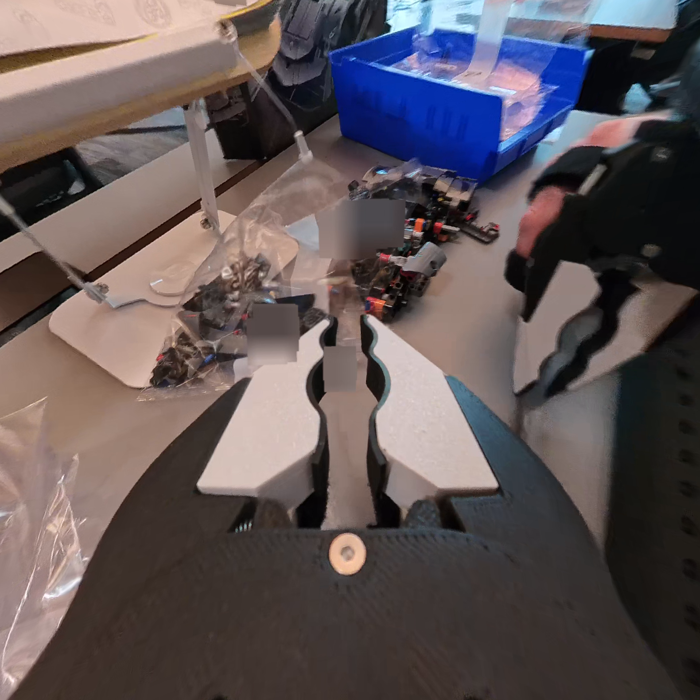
### How far does the spot at pixel x=297, y=42 lie from the point of view of this shot?
About 42.6 centimetres.

### In three-dimensional space, how far apart are the spot at pixel x=297, y=42 and the spot at pixel x=398, y=582?
About 62.1 centimetres.

### how far away is the spot at pixel x=423, y=175 from the camera in this shot
About 33.7 centimetres.

### Is the camera more than 10 centimetres away from the spot at pixel x=595, y=152? Yes or no?
Yes.

